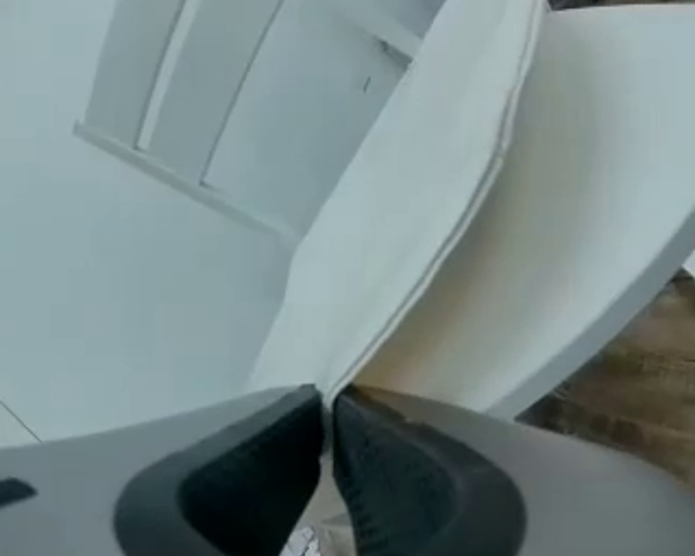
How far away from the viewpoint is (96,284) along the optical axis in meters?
0.928

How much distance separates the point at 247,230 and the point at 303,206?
0.223 meters

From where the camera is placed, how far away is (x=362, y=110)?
1237 millimetres

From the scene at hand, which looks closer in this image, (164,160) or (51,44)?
(164,160)

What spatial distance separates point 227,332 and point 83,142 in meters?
0.844

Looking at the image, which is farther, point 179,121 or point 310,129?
point 310,129

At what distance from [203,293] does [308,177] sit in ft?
1.826

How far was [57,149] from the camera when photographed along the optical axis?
0.850m

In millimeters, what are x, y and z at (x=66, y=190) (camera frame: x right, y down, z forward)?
(-956, -271, 874)

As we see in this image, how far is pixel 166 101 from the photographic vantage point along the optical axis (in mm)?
370

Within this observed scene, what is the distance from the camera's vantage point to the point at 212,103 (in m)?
0.374

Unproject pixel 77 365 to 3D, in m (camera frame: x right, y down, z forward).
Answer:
(-0.896, 0.321, 0.908)

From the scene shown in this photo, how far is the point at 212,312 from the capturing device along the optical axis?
1064mm

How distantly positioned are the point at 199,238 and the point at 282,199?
1.054 feet

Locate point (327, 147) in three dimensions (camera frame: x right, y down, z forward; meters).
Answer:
(-0.073, -0.499, 1.189)

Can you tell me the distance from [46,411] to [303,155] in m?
1.312

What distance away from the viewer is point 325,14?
1.176 m

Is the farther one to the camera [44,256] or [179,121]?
[44,256]

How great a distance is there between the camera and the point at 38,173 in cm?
83.0

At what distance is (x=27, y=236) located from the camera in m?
0.831

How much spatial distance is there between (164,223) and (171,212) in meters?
0.043
